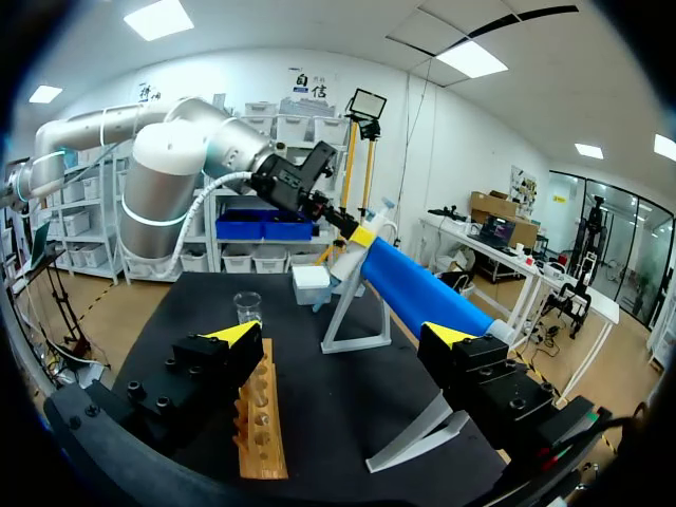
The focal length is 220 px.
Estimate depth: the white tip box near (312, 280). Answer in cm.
63.6
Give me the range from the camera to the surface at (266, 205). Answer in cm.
228.1
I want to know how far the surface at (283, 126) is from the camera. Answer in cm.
162.5
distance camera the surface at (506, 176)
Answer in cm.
301.7
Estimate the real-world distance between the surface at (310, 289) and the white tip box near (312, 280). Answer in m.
0.035
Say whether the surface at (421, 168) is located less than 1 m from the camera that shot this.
No
